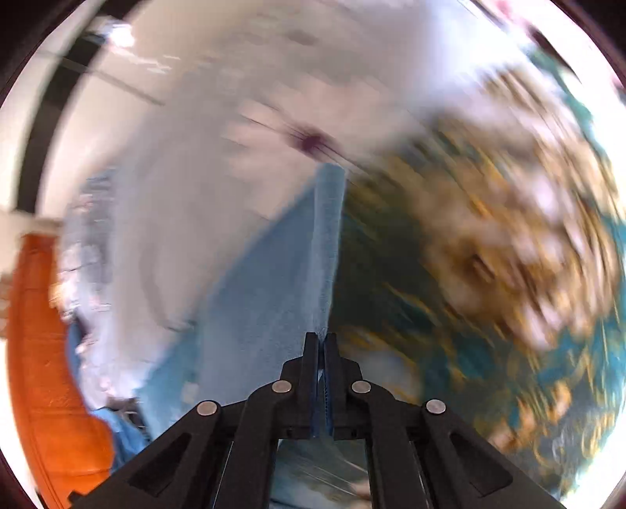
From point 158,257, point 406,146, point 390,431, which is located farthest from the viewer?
point 158,257

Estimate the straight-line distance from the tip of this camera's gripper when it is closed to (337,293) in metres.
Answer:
0.08

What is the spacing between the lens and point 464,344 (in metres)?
0.15

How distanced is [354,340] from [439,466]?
153 mm

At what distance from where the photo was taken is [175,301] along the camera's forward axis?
0.28 metres

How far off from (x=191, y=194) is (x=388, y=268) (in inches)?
9.54

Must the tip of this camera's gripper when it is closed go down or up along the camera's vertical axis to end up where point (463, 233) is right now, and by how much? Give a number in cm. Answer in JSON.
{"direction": "up", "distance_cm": 6.9}

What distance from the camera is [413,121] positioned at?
0.19 metres

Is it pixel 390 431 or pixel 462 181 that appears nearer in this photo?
pixel 390 431

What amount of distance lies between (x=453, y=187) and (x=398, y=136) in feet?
0.24

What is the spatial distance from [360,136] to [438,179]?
0.08 metres

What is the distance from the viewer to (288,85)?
7.59 inches

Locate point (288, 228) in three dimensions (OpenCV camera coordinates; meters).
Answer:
(-0.026, -0.043, 0.216)

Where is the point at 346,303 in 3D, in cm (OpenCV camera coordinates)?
(2.4, 2.4, 20.3)

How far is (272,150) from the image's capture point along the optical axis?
0.20 metres

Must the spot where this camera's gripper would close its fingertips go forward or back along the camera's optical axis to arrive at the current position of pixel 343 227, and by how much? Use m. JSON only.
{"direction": "forward", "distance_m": 0.083}

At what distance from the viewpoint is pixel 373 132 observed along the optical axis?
0.19m

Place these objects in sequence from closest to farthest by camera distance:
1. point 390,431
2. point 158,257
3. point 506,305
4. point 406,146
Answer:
point 390,431
point 506,305
point 406,146
point 158,257

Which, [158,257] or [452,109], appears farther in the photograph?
[158,257]

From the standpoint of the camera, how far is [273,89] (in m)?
0.20

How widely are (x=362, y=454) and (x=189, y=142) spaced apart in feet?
1.43

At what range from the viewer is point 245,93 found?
0.734 ft

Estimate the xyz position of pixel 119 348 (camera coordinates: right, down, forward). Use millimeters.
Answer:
(-396, 145, 342)

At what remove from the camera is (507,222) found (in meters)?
0.14

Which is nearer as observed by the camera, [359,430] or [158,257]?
[359,430]

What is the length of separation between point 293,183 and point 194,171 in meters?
0.15

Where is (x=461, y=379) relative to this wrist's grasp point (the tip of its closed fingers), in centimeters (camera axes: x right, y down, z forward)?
(11.1, 4.4, 2.2)
